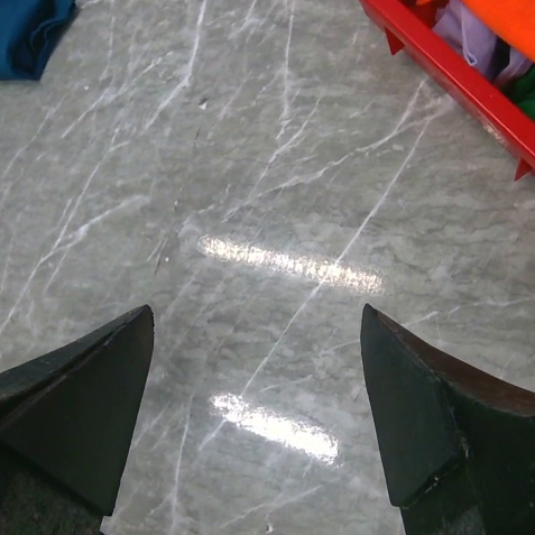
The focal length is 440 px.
> Would you say the crate located at (496, 116) is less than 8 cm from the gripper's fingertips? (Y/N)
N.
